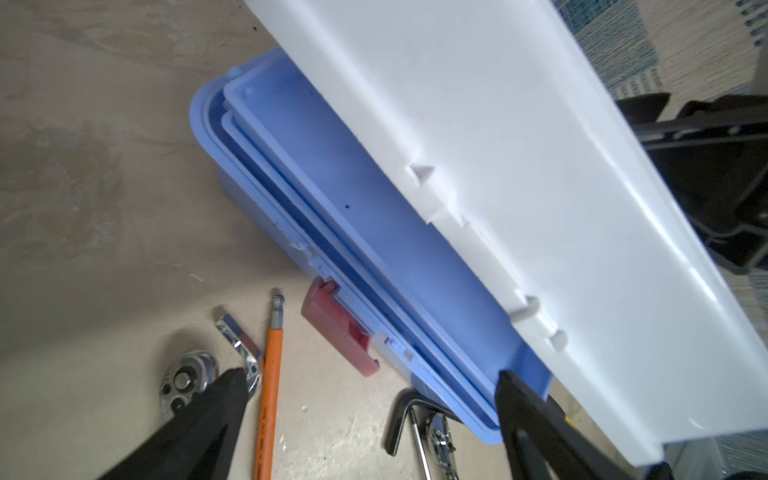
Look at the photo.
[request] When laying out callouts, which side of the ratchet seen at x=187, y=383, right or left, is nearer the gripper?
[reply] Right.
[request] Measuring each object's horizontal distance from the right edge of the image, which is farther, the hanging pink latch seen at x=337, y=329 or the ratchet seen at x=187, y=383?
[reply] The ratchet.
